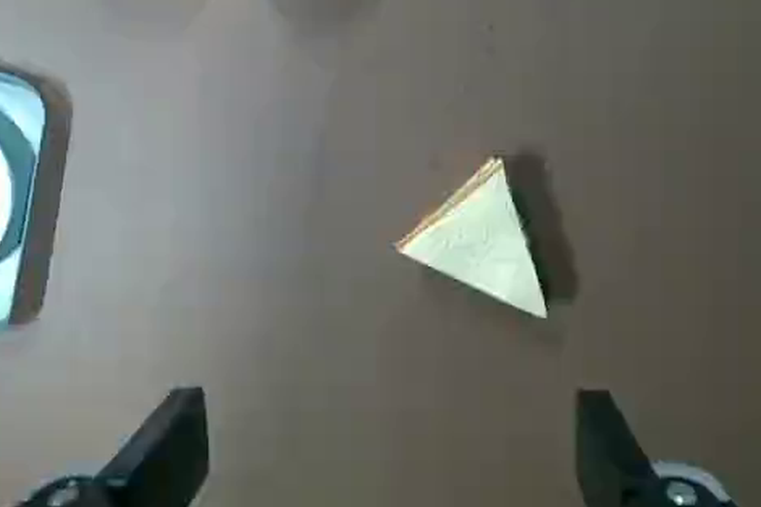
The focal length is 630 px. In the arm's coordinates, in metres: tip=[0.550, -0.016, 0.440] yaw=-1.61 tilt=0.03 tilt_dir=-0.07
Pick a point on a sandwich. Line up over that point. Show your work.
Sandwich: at (477, 239)
Going straight down, the gripper lands at: (422, 197)
Gap right in the image ≈ 0.047 m
Gap up in the image ≈ -0.032 m
Image right, in the arm's axes = (cos(yaw), sin(yaw)) = (cos(-1.61), sin(-1.61)) = (-0.039, -0.999)
Image up, in the arm's axes = (-sin(yaw), cos(yaw)) = (0.999, -0.039)
Move = gap right × image right + gap up × image up = 0.047 × (-0.039, -0.999) + (-0.032) × (0.999, -0.039) = (-0.034, -0.046) m
New position = tip + move = (0.550, -0.016) + (-0.034, -0.046) = (0.516, -0.062) m
Distance to move = √((-0.034)² + (-0.046)²) = 0.057 m
Lined up already (within 0.02 m)? 0.057 ≥ 0.02, so no
